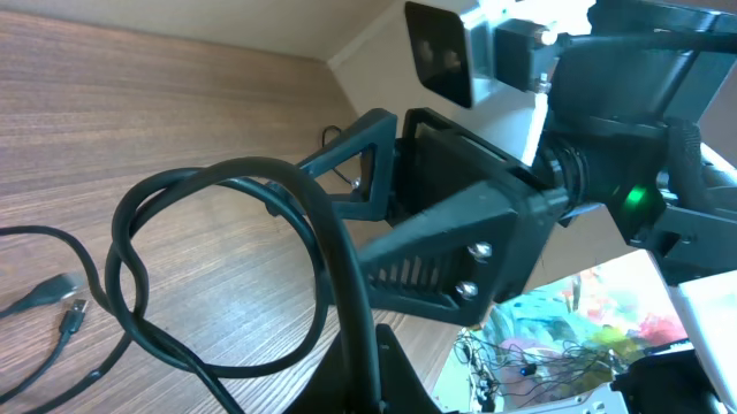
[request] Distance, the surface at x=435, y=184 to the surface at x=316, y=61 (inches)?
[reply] 35.0 in
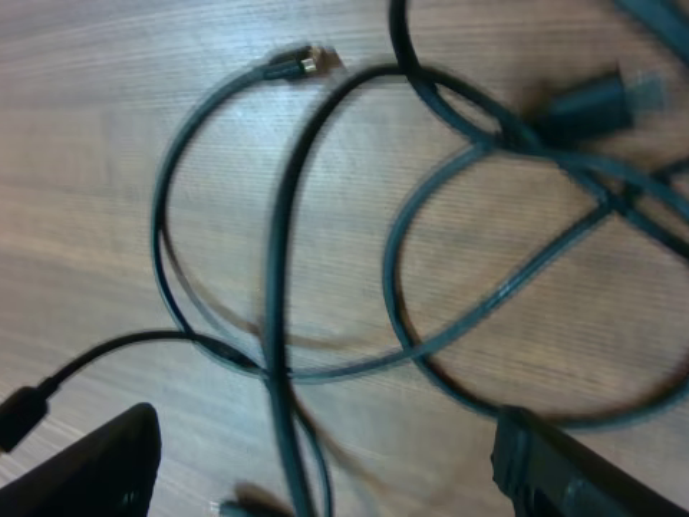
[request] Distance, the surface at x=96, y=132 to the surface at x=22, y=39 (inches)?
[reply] 3.2 in
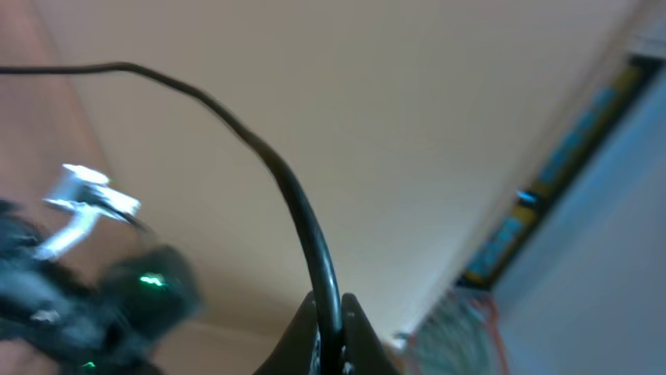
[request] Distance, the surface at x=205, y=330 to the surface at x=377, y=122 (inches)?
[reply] 37.1 in
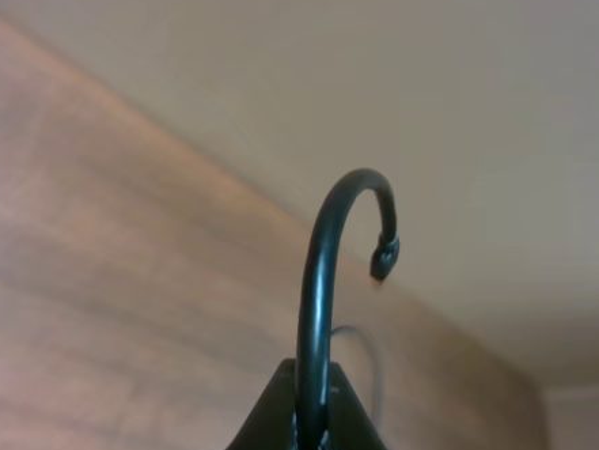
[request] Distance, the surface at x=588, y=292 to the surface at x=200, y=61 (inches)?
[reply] 26.5 in
